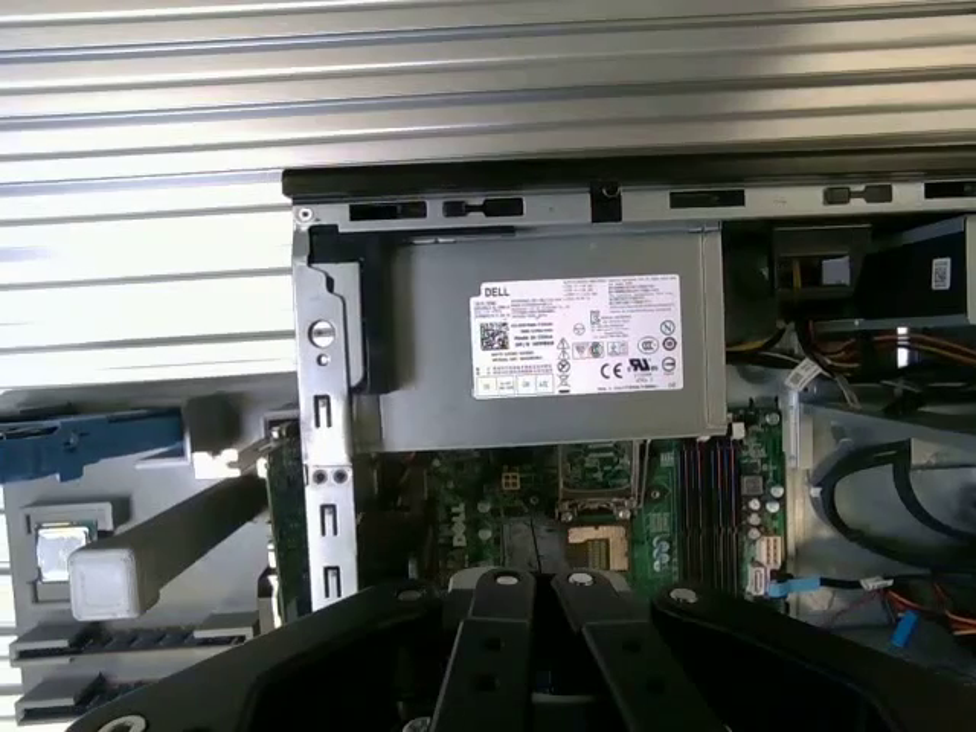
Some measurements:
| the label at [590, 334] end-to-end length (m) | 0.077 |
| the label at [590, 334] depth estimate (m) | 0.223 |
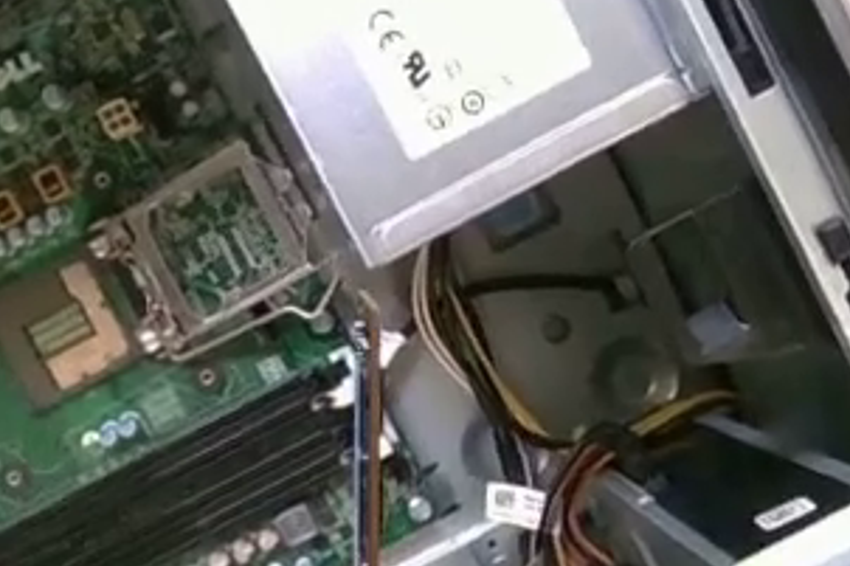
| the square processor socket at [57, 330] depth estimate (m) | 0.377 |
